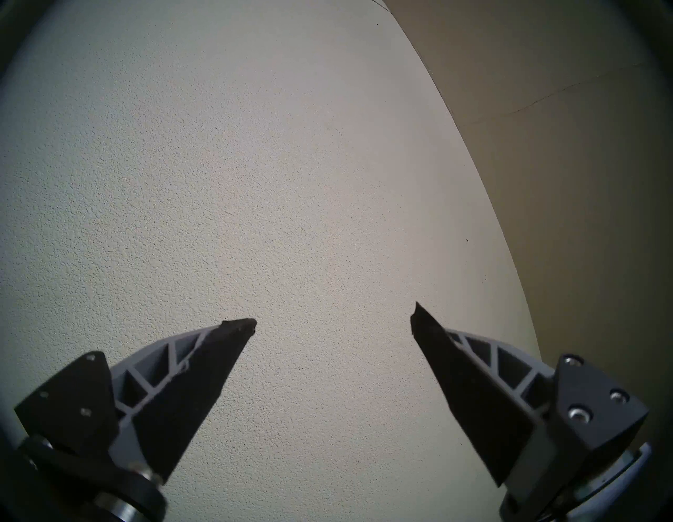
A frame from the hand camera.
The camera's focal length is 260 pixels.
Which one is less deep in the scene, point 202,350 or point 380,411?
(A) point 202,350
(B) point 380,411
(A) point 202,350
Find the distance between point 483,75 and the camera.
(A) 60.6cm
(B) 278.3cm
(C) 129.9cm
(C) 129.9cm
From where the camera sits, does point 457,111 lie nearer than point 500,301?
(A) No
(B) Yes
(A) No
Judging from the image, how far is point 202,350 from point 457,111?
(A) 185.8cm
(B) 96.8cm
(A) 185.8cm
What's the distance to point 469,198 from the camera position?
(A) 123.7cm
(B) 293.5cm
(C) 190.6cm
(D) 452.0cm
(A) 123.7cm
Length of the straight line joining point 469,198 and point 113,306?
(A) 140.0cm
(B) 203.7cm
(A) 140.0cm
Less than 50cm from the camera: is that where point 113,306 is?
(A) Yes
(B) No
(A) Yes
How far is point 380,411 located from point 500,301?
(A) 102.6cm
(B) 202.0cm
(A) 102.6cm
